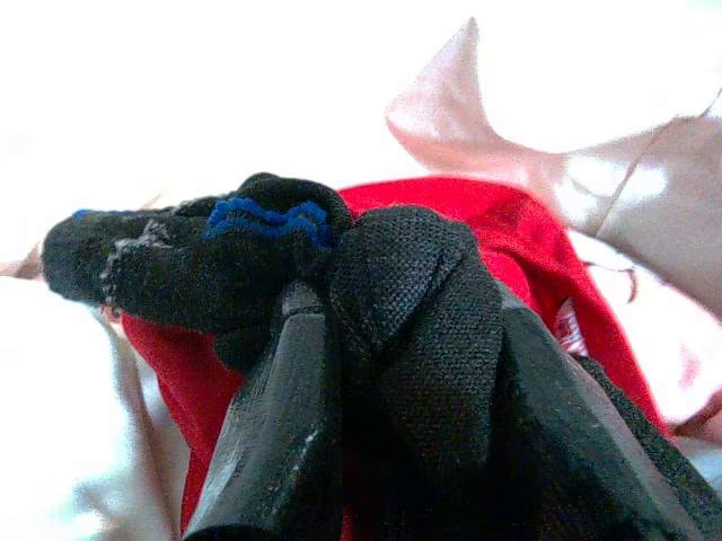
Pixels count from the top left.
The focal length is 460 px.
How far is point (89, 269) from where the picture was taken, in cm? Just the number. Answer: 9.7
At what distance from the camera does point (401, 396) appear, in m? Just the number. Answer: 0.065
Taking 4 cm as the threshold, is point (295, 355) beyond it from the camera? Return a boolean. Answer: True
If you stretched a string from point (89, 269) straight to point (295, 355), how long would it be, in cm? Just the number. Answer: 5.8
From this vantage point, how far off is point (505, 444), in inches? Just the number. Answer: 2.4
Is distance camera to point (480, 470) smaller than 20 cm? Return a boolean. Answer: True
